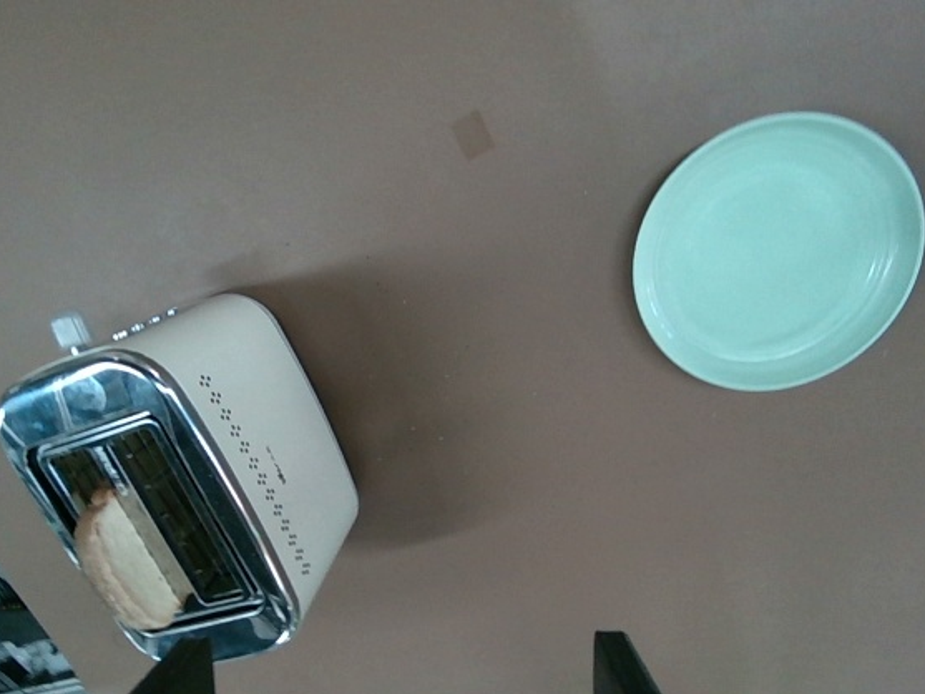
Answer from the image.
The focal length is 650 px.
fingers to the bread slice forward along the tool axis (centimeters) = 26.2
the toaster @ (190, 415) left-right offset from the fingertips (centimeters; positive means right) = -15.5
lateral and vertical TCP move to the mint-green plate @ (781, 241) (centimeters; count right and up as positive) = (25.7, 15.6)
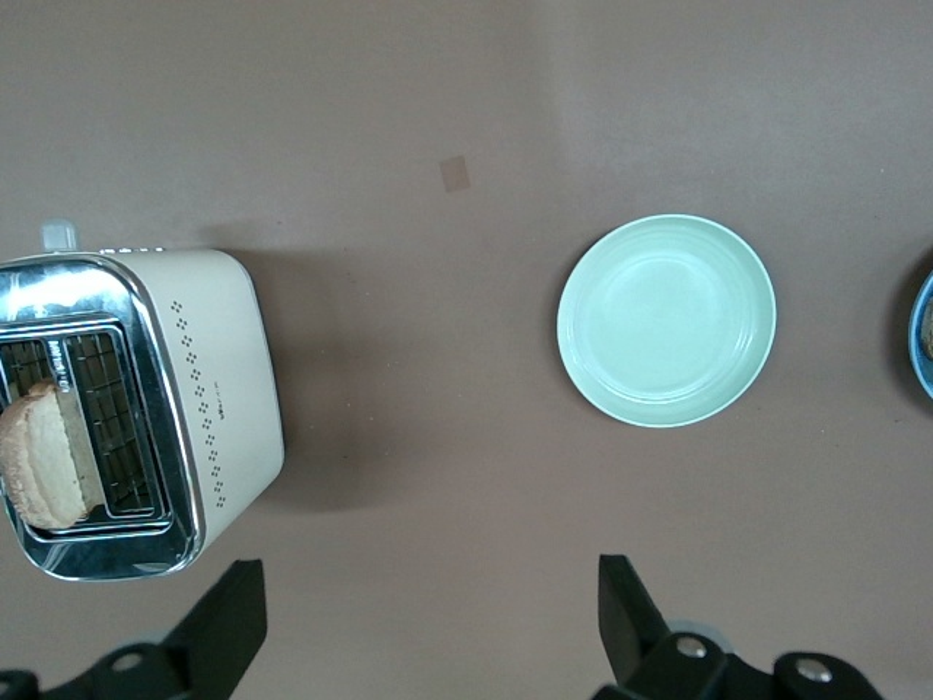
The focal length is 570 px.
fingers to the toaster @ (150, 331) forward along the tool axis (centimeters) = 23.1
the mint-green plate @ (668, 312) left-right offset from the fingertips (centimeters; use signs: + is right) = 19.6
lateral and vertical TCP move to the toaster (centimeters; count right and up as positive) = (-21.3, 5.9)
